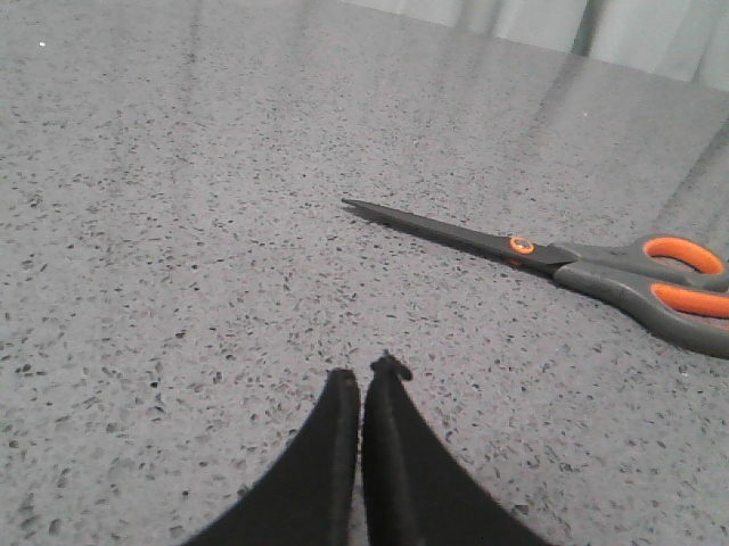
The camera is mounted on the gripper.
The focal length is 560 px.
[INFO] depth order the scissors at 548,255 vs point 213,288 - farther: scissors at 548,255
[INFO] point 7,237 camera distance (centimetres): 19.2
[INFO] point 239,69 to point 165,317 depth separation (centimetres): 18.6
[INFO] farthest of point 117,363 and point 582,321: point 582,321
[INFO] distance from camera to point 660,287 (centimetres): 24.4
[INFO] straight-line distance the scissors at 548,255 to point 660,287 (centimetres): 4.8
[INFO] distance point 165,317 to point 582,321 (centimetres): 16.0
